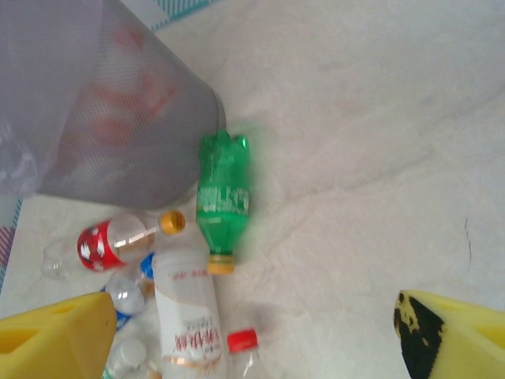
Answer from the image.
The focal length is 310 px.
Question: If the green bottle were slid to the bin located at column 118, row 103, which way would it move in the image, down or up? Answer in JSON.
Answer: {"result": "up"}

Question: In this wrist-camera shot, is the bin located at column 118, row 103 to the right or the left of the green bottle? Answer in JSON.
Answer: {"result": "left"}

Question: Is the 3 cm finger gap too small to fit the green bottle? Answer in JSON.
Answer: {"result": true}

